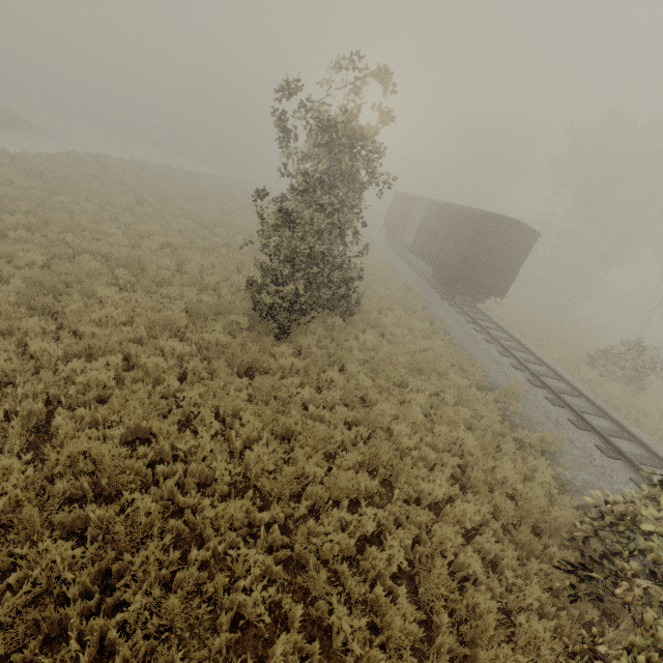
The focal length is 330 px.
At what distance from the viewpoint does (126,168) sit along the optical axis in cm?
2512

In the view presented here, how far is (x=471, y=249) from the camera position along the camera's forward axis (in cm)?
1686

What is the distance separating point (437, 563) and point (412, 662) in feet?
3.57

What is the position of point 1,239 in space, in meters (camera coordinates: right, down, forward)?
(-10.18, -2.83, 10.23)

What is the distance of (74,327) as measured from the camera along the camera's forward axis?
278 inches

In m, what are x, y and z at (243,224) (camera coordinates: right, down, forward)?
(-5.54, -6.78, 20.97)

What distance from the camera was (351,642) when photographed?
11.7 feet

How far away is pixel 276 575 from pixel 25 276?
28.5 ft

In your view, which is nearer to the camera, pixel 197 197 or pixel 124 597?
pixel 124 597

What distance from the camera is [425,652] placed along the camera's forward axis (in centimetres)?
411

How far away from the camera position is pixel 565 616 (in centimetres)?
478

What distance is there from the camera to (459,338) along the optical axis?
1397 cm

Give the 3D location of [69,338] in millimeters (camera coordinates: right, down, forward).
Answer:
(-5483, 141, 6949)

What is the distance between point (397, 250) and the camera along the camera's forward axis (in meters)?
30.6

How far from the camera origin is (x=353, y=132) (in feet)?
29.7

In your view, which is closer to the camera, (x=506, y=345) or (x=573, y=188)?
(x=506, y=345)

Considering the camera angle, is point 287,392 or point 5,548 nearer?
point 5,548

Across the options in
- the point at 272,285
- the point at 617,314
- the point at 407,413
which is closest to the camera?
the point at 407,413

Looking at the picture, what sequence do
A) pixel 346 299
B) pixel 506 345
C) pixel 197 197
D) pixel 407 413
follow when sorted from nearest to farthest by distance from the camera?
pixel 407 413, pixel 346 299, pixel 506 345, pixel 197 197

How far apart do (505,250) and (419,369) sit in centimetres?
1013
